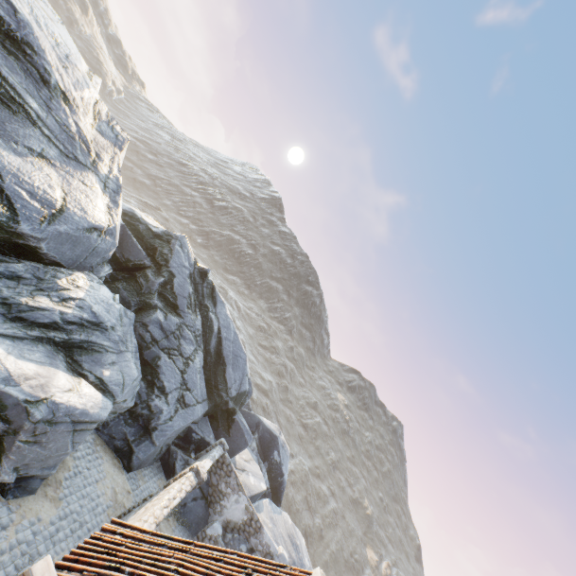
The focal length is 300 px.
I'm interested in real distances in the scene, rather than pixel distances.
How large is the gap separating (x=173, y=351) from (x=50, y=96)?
11.6 m

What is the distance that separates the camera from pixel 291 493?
40928mm

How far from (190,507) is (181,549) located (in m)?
11.9

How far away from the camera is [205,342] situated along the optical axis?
19177 mm

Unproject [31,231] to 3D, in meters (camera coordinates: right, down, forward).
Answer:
(-7.42, -1.64, 8.67)

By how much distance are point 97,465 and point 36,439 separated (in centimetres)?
491

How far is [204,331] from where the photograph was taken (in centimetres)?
1933

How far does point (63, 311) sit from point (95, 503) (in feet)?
21.9

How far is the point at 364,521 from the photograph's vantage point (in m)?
62.0

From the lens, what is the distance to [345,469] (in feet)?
228

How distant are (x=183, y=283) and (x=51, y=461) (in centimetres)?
1100

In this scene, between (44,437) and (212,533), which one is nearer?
(44,437)

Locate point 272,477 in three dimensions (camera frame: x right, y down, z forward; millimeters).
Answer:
(-1305, 15629, 24962)

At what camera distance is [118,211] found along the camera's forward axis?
1312 cm

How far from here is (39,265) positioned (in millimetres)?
10066

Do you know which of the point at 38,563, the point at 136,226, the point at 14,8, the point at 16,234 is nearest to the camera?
the point at 38,563

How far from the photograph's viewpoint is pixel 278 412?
54.1 metres

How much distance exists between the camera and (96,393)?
31.1 feet

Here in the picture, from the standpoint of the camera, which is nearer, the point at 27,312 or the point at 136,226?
the point at 27,312

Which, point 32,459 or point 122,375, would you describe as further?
point 122,375

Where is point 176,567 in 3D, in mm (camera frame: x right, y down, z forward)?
(-1911, 4751, 5125)

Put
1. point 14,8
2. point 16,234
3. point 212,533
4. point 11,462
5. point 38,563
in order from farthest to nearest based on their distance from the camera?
point 212,533, point 14,8, point 16,234, point 11,462, point 38,563

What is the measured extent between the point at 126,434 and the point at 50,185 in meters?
10.3
